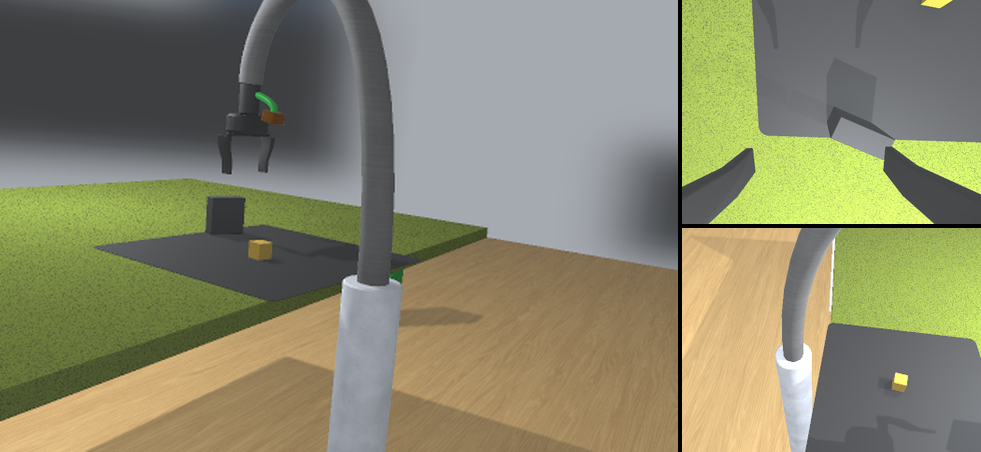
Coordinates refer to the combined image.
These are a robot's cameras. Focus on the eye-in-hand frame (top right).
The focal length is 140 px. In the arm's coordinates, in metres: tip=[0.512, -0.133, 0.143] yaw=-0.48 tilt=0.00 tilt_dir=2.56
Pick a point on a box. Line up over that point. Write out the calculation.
Box: at (858, 133)
Going straight down, the gripper lands at: (819, 121)
Gap right in the picture: about 0.046 m
Gap up in the picture: about 0.006 m (measured in the arm's xy plane; from this camera angle, the point appears below the landing spot)
Picture right, in the arm's axes = (cos(yaw), sin(yaw)) = (cos(-0.48), sin(-0.48)) = (0.887, -0.462)
Picture up, in the arm's axes = (-sin(yaw), cos(yaw)) = (0.462, 0.887)
Move = gap right * picture right + gap up * picture up = 0.046 * (0.887, -0.462) + 0.006 * (0.462, 0.887) = (0.044, -0.016) m
New position = tip + move = (0.512, -0.133) + (0.044, -0.016) = (0.556, -0.149) m
Distance to move = sqrt(0.044^2 + (-0.016)^2) = 0.047 m
Lined up to begin with (within 0.02 m)? 0.047 >= 0.02, so no
